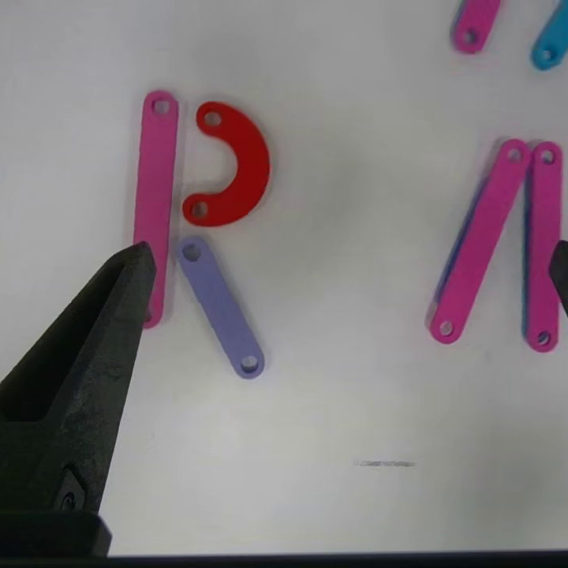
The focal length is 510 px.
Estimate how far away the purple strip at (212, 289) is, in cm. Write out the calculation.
Real size: about 8.9 cm
Edge pixels: (186, 237), (256, 377)
Apparent size = sqrt((256 - 186)^2 + (377 - 237)^2) = 157 px
Distance = focal length * real size / apparent size = 510 * 8.9 / 157 = 28.9 cm
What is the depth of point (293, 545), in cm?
30.7
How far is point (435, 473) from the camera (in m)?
0.32
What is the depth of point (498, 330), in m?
0.32
